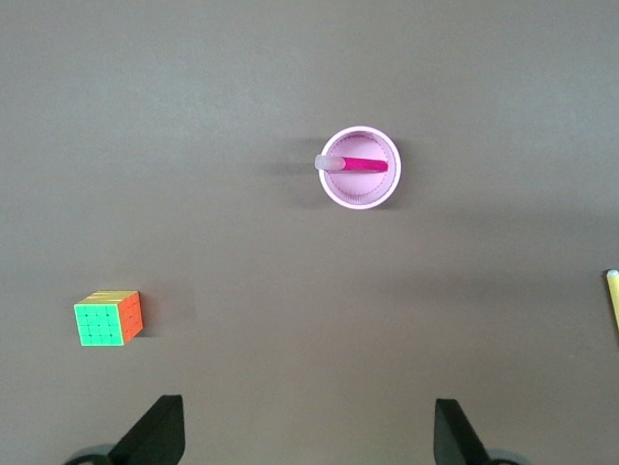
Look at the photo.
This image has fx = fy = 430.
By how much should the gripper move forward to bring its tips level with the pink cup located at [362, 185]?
Approx. 41.3 cm.
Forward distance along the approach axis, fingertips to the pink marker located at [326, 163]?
Around 30.7 cm forward.
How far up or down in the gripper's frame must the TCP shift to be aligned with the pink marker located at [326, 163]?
You'd move 14.2 cm up.
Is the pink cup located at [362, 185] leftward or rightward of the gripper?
Right, no doubt.
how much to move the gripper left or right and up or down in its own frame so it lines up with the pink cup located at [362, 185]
Go 4.6 cm right and 12.8 cm up.
